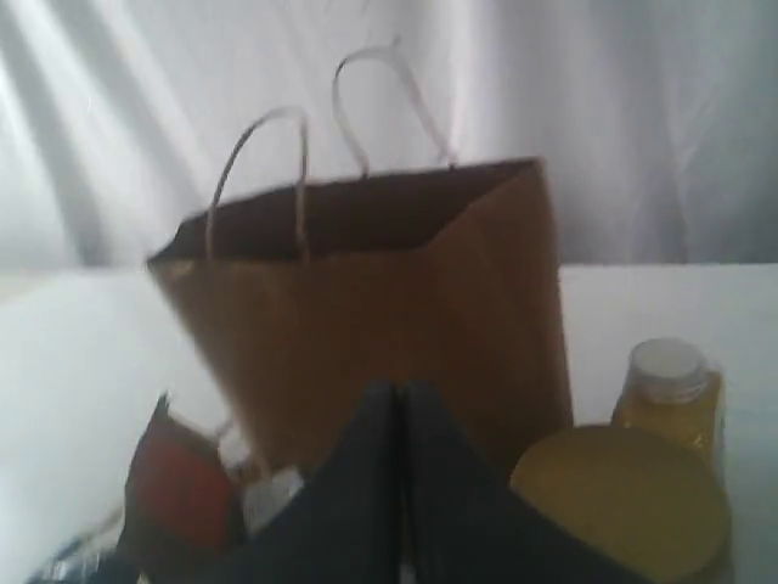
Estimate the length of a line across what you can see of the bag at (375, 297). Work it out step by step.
Real span ≈ 28.1 cm
Edges: (224, 386), (547, 197)
Apparent span = √((547 - 224)² + (386 - 197)²) = 374 px
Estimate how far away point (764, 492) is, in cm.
44.4
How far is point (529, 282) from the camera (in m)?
0.38
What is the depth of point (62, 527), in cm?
52.4
